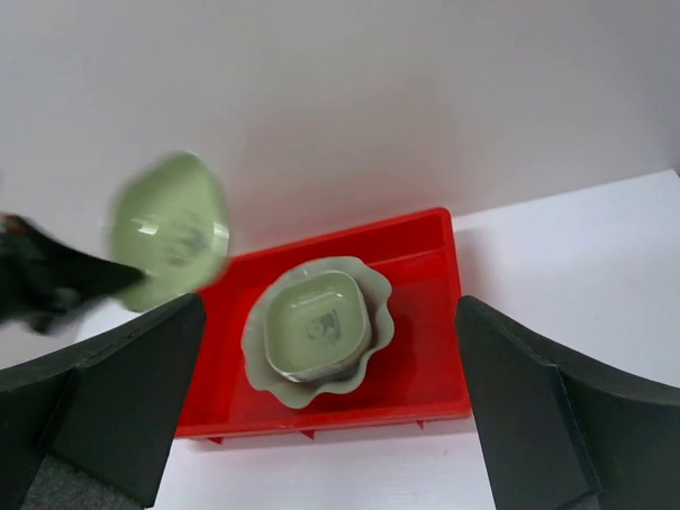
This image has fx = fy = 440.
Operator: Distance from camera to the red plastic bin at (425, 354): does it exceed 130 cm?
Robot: no
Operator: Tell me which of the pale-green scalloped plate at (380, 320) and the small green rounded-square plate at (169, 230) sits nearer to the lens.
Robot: The small green rounded-square plate is closer.
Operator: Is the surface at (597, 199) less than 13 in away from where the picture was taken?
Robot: no
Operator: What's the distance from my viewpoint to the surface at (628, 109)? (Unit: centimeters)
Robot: 52.7 cm from the camera.
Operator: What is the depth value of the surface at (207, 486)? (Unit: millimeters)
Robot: It's about 597 mm away.
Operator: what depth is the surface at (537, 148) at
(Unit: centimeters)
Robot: 58.3 cm from the camera.
